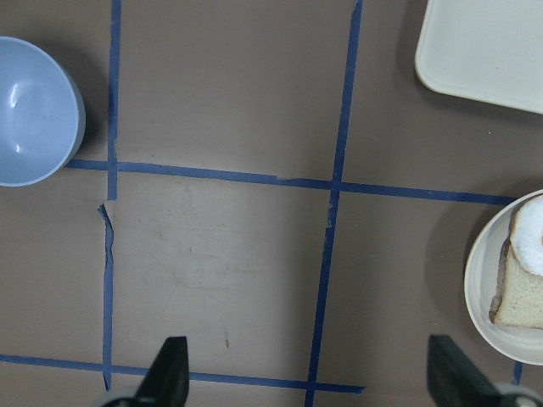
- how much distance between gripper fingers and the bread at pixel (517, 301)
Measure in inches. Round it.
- Looks like 15 inches.
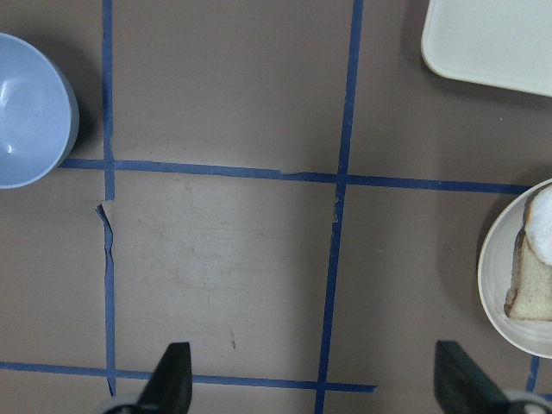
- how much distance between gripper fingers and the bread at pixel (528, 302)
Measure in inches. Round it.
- Looks like 14 inches.
